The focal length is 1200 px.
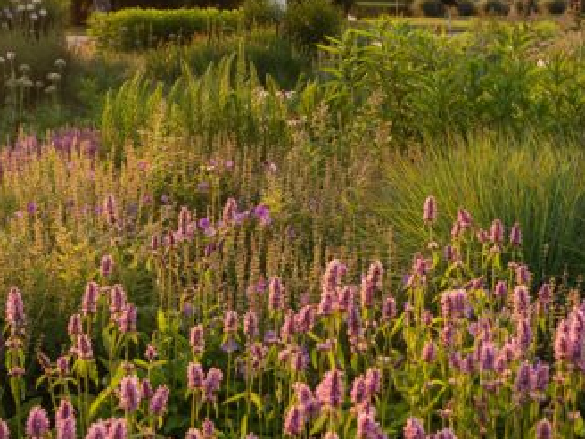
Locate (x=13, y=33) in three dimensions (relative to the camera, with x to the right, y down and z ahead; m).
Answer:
(-4.04, -2.71, 17.17)

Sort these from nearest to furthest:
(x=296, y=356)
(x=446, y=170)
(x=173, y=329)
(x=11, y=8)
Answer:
1. (x=296, y=356)
2. (x=173, y=329)
3. (x=446, y=170)
4. (x=11, y=8)

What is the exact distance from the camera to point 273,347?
4.24 metres

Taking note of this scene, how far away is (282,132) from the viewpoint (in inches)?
362

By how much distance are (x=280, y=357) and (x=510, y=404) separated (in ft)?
2.45

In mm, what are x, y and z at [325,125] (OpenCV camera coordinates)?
(244, -700, 9032)

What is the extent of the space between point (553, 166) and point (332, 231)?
1.21m

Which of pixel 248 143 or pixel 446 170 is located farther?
pixel 248 143

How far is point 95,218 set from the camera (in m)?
6.54

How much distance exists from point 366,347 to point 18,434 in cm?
144

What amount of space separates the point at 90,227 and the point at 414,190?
174cm

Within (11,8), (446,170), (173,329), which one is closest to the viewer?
(173,329)

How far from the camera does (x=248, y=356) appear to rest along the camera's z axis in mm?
4108

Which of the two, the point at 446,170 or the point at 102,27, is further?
the point at 102,27

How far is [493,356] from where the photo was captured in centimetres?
348

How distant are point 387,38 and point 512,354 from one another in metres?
5.81

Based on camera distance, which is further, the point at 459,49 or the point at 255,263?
the point at 459,49

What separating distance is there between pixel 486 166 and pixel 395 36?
308 cm

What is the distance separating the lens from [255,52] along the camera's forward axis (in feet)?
59.3

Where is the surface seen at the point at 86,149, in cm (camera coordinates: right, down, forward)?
(-155, -53, 893)

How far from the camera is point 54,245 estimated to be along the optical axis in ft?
21.5

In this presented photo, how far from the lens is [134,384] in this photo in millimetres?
2840

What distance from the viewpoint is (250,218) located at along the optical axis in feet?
21.8
